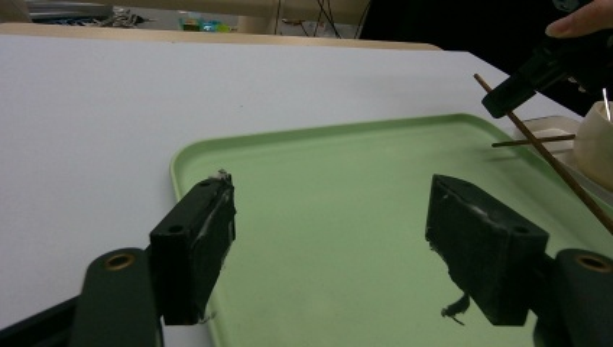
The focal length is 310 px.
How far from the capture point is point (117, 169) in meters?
0.23

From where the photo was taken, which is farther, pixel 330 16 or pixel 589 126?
pixel 330 16

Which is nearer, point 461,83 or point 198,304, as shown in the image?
point 198,304

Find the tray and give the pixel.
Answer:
[347,180]

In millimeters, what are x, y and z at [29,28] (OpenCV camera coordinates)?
(-355, -187, 401)

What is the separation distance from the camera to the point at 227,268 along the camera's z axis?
0.18 metres

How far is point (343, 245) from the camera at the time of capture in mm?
215

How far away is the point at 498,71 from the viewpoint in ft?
2.02

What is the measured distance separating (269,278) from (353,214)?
0.09 m

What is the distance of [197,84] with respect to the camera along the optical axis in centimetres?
34.3

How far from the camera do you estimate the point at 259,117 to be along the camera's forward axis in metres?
0.32

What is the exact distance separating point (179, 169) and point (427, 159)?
0.23m

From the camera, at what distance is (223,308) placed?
16.6cm

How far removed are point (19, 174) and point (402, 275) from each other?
10.39 inches

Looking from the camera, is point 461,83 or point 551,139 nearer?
point 551,139

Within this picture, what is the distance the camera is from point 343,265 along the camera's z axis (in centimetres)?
20.3

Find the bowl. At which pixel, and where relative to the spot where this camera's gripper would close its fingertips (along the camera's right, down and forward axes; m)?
(596,136), offset (0.302, -0.046, 0.221)

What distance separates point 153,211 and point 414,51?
563 mm

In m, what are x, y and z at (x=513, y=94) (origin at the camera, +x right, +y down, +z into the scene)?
(0.197, -0.074, 0.292)
